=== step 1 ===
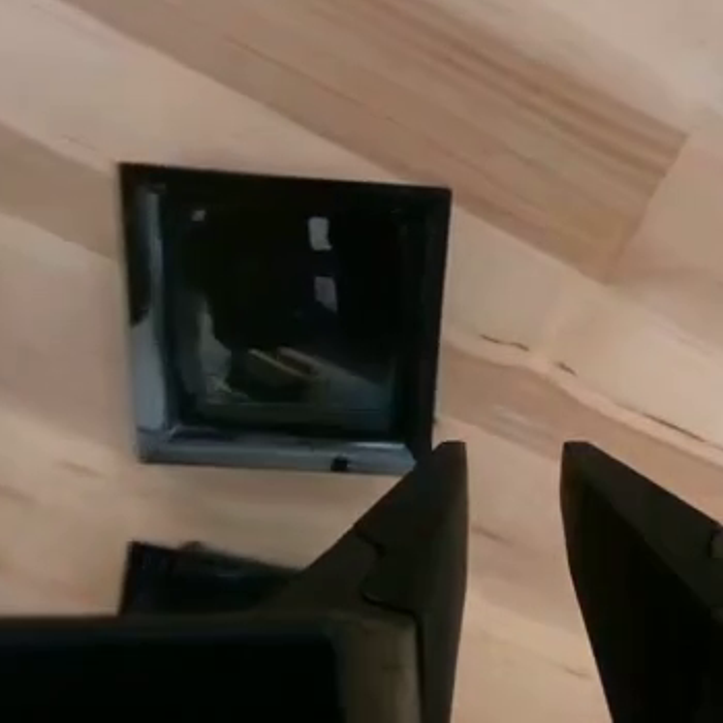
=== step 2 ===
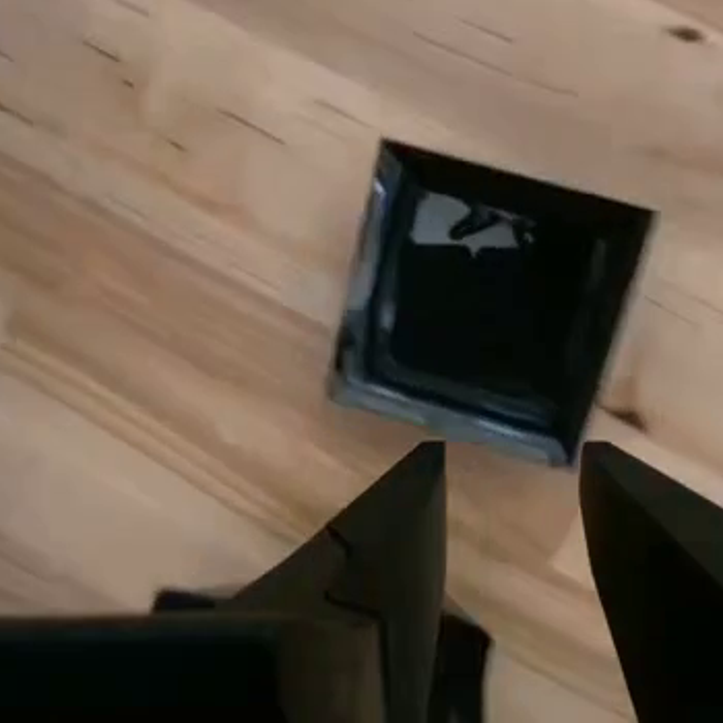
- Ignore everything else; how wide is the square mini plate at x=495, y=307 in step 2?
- 6.7cm
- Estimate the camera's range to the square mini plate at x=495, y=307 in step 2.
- 16.5cm
